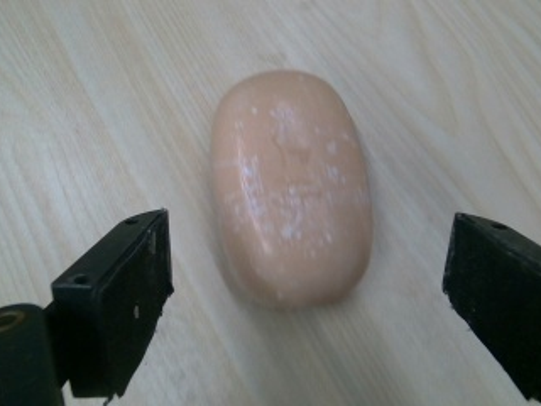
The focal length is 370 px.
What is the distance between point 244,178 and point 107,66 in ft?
0.29

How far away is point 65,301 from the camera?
62mm

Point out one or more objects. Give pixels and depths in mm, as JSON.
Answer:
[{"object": "soap", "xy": [291, 185], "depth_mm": 129}]

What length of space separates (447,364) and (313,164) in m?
0.10

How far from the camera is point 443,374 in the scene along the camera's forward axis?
0.15 metres

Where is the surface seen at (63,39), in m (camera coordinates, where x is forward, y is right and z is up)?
(0.167, -0.095, 0.075)

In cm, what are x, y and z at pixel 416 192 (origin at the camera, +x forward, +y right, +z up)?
(15.8, 6.3, 0.5)

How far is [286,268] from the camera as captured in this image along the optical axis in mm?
125

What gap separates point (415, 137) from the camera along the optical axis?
6.39 inches

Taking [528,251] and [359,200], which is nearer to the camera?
[528,251]

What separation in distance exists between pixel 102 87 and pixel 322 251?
121 millimetres

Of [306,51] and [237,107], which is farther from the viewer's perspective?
[306,51]

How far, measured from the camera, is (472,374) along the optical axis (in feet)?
0.48

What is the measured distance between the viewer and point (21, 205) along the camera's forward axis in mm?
153

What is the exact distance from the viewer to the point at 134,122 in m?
0.16

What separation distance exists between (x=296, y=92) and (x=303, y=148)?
0.075ft

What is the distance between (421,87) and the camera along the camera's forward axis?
16.7 centimetres
